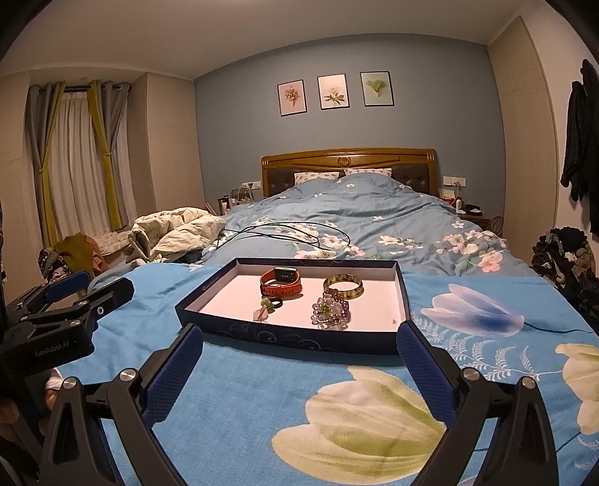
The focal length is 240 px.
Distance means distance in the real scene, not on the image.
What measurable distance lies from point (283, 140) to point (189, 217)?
5.722 ft

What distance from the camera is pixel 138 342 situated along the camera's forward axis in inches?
10.01

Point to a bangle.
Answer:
(343, 285)

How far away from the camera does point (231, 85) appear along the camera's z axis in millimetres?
2402

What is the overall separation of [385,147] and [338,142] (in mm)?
474

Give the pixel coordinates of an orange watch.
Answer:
(281, 283)

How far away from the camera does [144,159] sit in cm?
211.0

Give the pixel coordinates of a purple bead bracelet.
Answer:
(331,308)

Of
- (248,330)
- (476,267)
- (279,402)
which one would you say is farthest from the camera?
(476,267)

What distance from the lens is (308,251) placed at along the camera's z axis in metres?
0.729

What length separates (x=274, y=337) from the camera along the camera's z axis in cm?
24.9

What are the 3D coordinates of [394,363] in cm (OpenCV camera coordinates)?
(9.6, 12.0, 20.5)

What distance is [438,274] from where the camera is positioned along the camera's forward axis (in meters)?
0.598

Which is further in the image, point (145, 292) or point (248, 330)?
point (145, 292)

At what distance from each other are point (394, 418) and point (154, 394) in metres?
0.179

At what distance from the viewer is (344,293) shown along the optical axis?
1.097ft

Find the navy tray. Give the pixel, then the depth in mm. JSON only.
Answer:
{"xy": [297, 338], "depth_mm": 241}

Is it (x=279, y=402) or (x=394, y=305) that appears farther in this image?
(x=394, y=305)

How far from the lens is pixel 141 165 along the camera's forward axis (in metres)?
2.146

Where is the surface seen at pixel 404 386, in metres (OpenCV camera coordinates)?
(0.097, 0.129, 0.174)

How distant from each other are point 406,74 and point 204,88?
2461 millimetres
